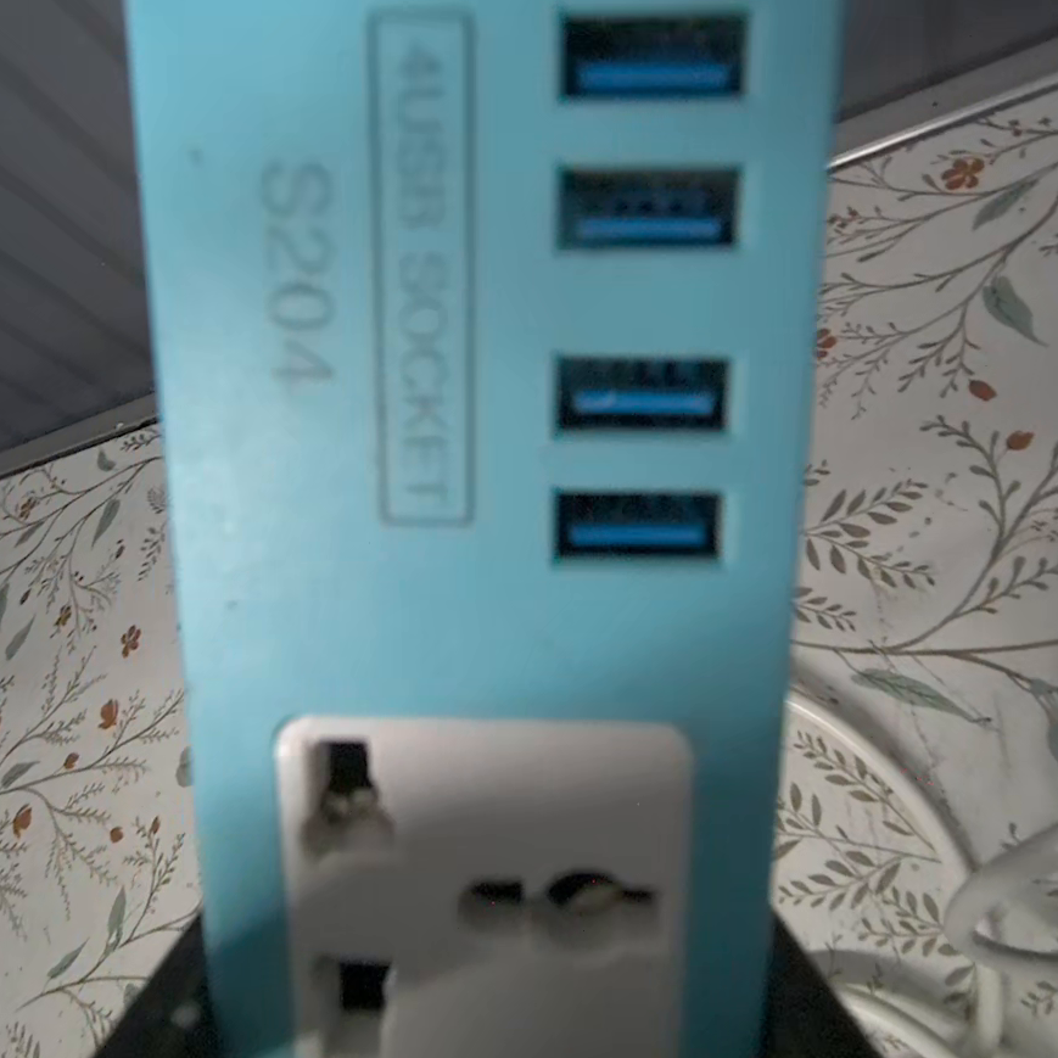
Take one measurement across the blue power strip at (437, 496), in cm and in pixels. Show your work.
Actual size ≈ 4.5 cm
Endpoints: (173, 496), (800, 496)
Apparent size = 800 - 173 = 627 px
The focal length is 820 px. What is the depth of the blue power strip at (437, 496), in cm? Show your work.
Depth = focal length · actual size / apparent size = 820 · 4.5 / 627 = 5.9 cm
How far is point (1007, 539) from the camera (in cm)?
28.9
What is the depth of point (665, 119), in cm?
5.4
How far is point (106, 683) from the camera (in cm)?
48.0
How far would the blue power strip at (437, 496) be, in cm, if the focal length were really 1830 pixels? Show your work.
Depth = focal length · actual size / apparent size = 1830 · 4.5 / 627 = 13.1 cm
